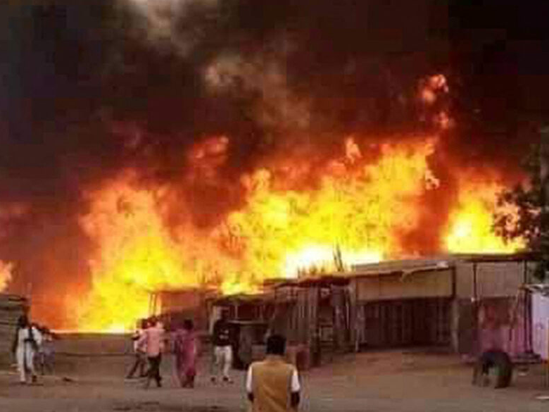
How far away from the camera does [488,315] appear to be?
36.2 meters

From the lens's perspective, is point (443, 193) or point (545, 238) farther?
point (443, 193)

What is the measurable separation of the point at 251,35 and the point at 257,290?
39.7ft

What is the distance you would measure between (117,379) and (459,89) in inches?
886

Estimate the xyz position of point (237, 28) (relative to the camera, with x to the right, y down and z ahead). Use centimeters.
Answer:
(-135, -646, 5097)

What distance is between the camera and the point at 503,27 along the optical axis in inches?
1983

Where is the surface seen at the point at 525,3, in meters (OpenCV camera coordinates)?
(8.93, -7.19, 50.10)

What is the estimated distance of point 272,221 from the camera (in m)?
48.6

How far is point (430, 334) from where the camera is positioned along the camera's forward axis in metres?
39.1

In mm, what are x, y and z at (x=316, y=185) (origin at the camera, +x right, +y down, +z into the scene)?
(1466, -714, 48962)

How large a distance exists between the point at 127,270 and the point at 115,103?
6.22m

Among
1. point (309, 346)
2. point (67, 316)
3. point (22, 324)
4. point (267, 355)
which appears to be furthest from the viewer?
point (67, 316)

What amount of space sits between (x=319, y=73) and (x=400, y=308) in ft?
45.9

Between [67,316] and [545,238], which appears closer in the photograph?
[545,238]

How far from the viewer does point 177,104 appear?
1976 inches

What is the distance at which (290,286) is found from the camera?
38513 millimetres

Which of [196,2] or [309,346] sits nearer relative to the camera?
[309,346]

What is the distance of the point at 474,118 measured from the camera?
1958 inches

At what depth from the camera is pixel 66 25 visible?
5074 centimetres

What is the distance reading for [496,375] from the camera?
95.2 feet

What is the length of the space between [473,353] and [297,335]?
4.96m

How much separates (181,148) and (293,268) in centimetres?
643

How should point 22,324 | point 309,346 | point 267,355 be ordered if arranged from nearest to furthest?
point 267,355 < point 22,324 < point 309,346
